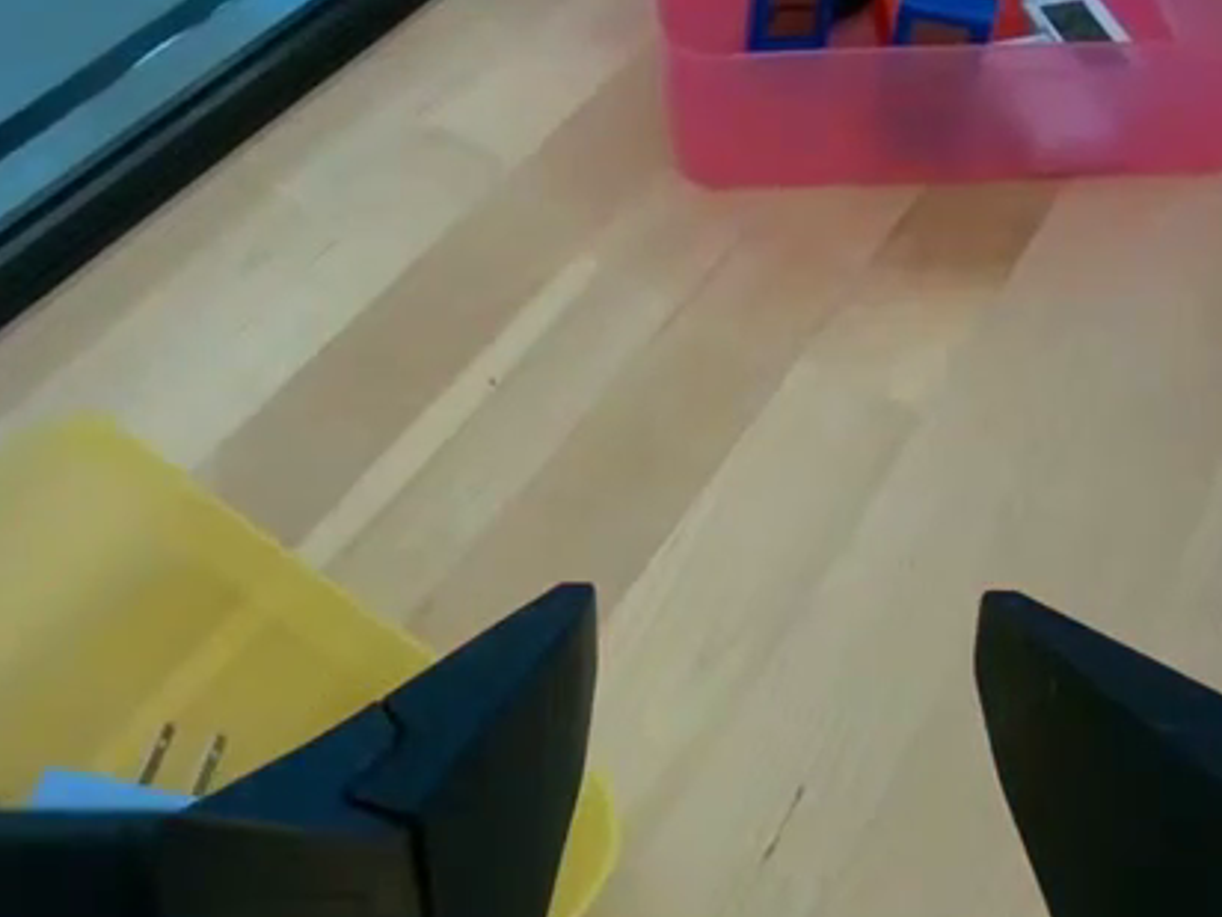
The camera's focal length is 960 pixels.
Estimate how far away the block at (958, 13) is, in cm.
34.2
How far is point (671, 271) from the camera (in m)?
0.358
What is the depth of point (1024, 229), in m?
0.375
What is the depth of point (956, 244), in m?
0.370
